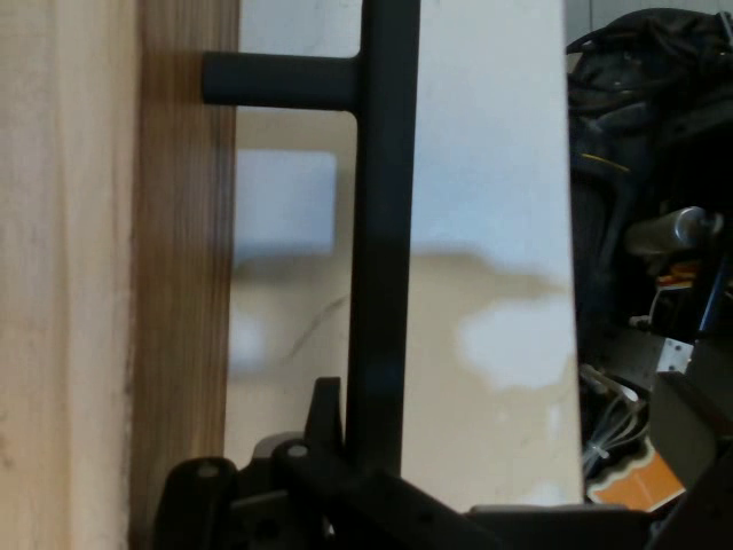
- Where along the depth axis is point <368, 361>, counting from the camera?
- 14.8 centimetres
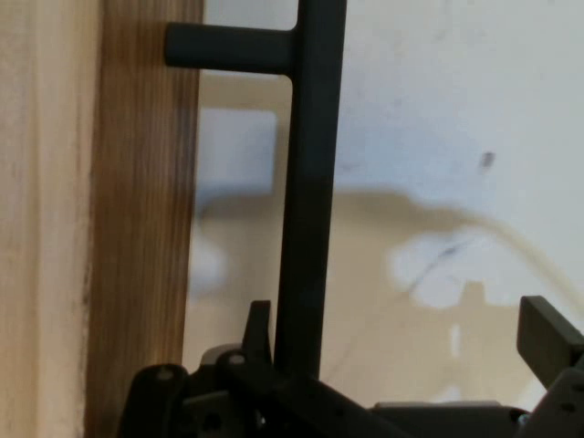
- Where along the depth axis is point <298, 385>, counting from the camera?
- 10.9 centimetres
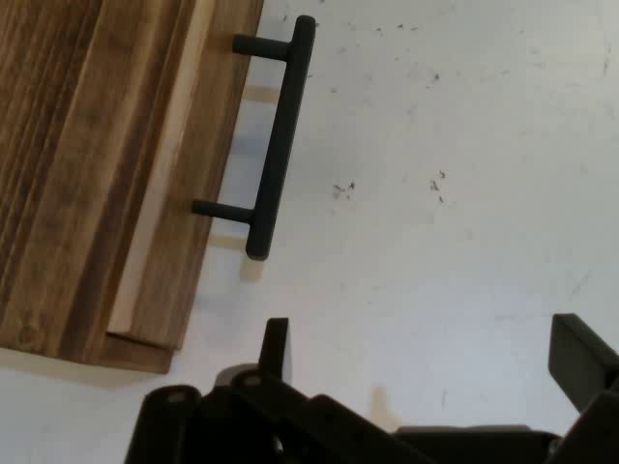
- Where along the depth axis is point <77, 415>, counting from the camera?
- 42.2 centimetres
